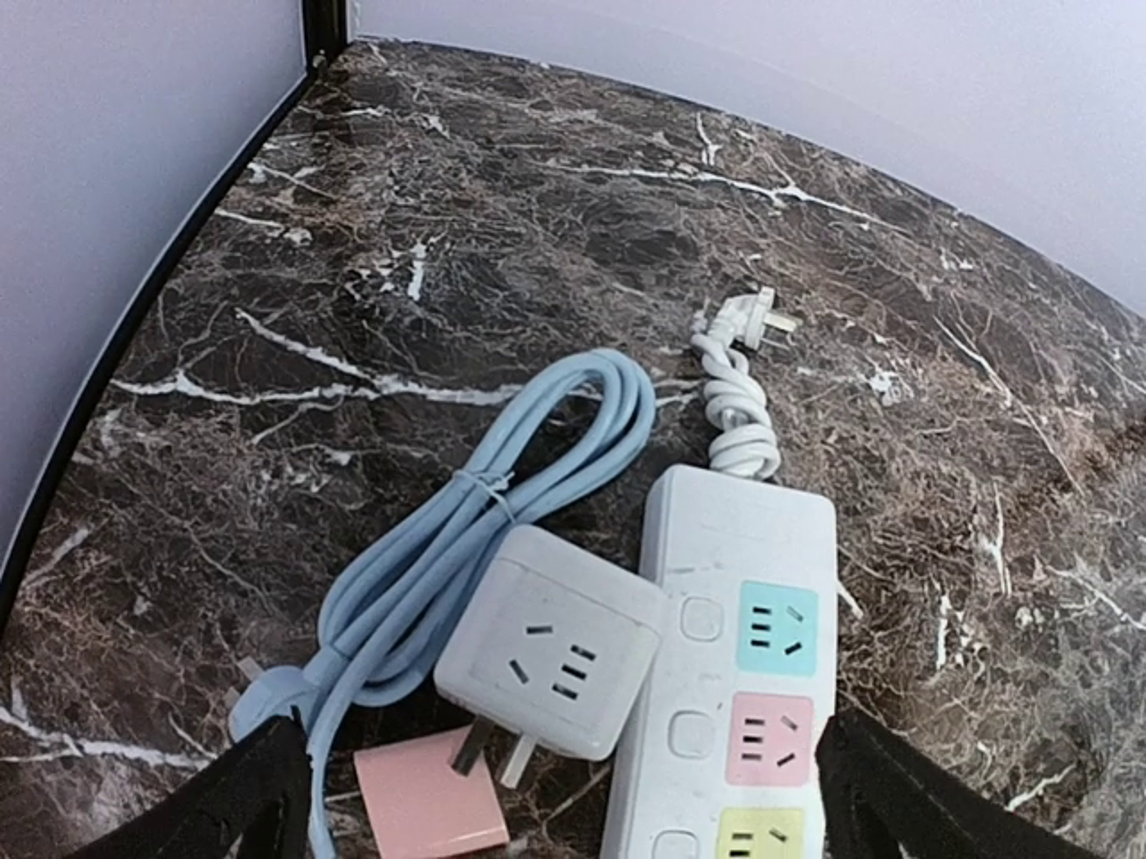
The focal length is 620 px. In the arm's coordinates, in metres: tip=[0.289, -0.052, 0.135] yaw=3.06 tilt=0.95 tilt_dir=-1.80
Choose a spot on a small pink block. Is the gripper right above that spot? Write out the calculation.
Small pink block: pixel (427, 797)
Spot straight below the gripper: (509, 753)
Offset right in the picture ≈ -0.026 m
Offset up in the picture ≈ -0.016 m
Picture right, in the arm's axes = (cos(yaw), sin(yaw)) = (cos(3.06), sin(3.06)) = (-0.997, 0.082)
Picture up, in the arm's axes = (-sin(yaw), cos(yaw)) = (-0.082, -0.997)
Move = offset right × picture right + offset up × picture up = -0.026 × (-0.997, 0.082) + (-0.016) × (-0.082, -0.997) = (0.027, 0.014) m
New position = tip + move = (0.289, -0.052) + (0.027, 0.014) = (0.316, -0.038) m
Length of the move = √(0.027² + 0.014²) = 0.030 m
Lined up (within 0.02 m)? 0.030 ≥ 0.02, so no
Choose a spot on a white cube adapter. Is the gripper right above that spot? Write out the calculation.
White cube adapter: pixel (547, 661)
Spot straight below the gripper: (509, 753)
Offset right in the picture ≈ 0.007 m
Offset up in the picture ≈ 0.027 m
Picture right, in the arm's axes = (cos(yaw), sin(yaw)) = (cos(3.06), sin(3.06)) = (-0.997, 0.082)
Picture up, in the arm's axes = (-sin(yaw), cos(yaw)) = (-0.082, -0.997)
Move = offset right × picture right + offset up × picture up = 0.007 × (-0.997, 0.082) + 0.027 × (-0.082, -0.997) = (-0.009, -0.026) m
New position = tip + move = (0.289, -0.052) + (-0.009, -0.026) = (0.280, -0.078) m
Length of the move = √((-0.009)² + (-0.026)²) = 0.028 m
Lined up (within 0.02 m)? 0.028 ≥ 0.02, so no
